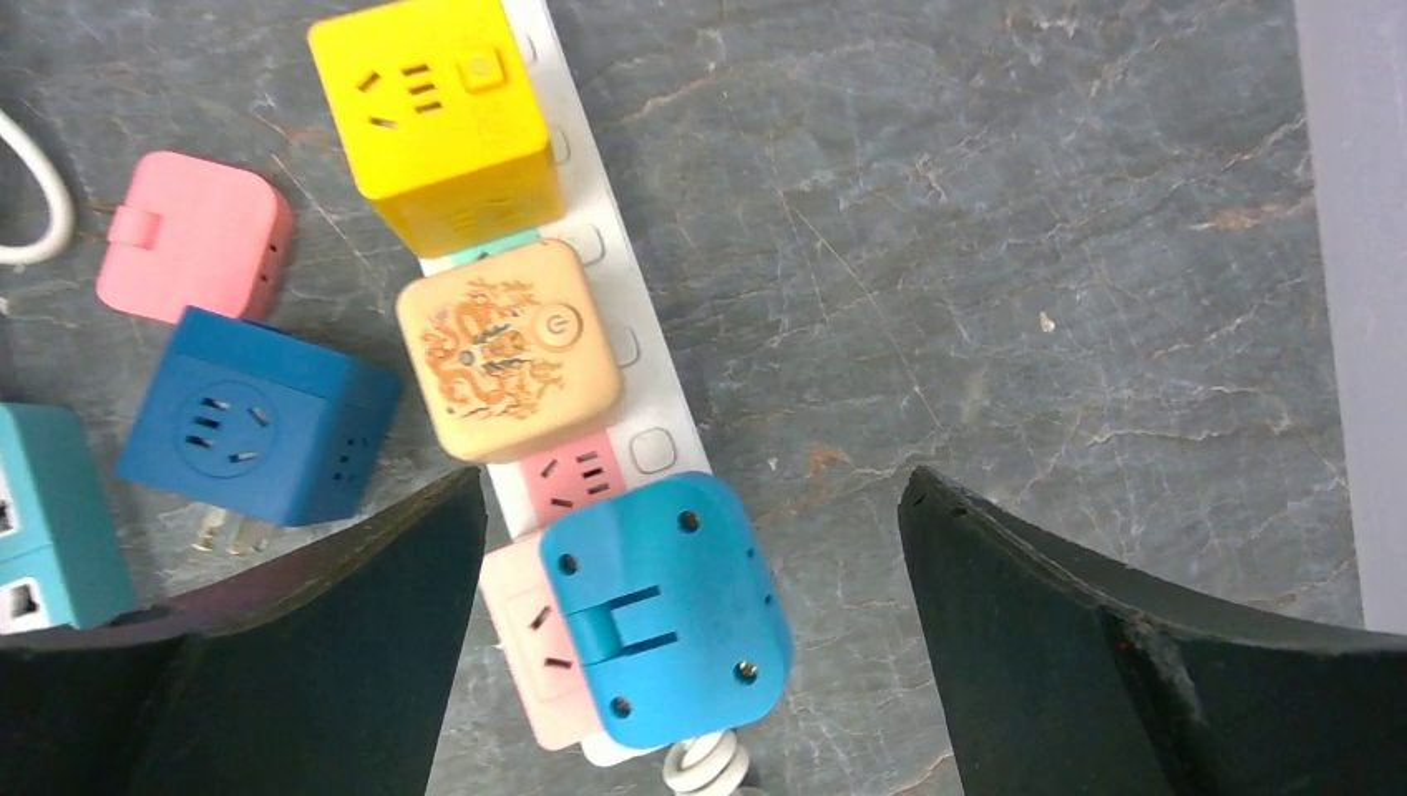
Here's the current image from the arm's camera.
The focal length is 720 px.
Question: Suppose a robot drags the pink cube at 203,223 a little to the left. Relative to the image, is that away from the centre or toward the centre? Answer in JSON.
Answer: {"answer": "away from the centre"}

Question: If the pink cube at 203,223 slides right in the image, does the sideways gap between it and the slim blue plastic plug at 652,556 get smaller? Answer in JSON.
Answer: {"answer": "yes"}

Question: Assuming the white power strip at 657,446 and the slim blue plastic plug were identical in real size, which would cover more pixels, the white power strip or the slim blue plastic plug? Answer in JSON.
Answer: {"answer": "the slim blue plastic plug"}

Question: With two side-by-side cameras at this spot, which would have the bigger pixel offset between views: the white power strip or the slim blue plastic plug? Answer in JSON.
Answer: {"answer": "the slim blue plastic plug"}

